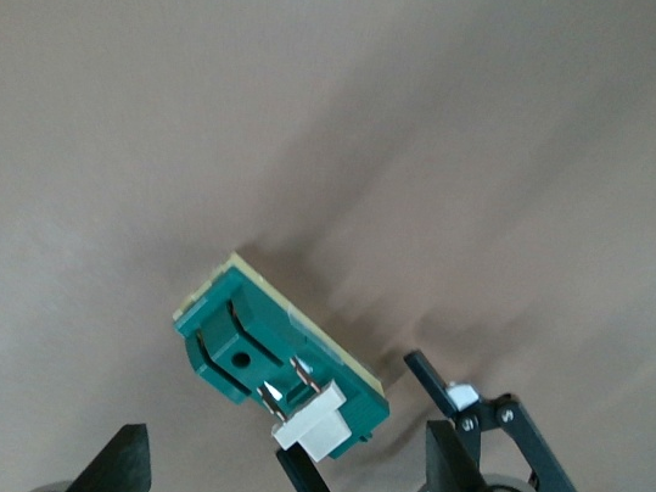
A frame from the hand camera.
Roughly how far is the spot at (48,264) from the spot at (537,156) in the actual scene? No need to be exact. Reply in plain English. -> The spot at (48,264) and the spot at (537,156) are 10 in apart.
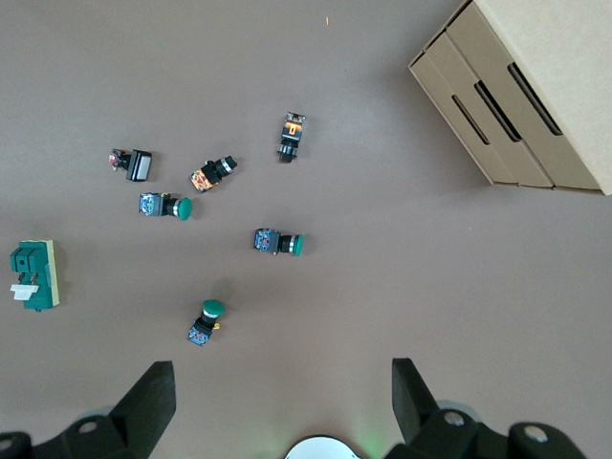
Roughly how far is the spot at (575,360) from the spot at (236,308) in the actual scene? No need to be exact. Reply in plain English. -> The spot at (575,360) and the spot at (236,308) are 25 in apart.
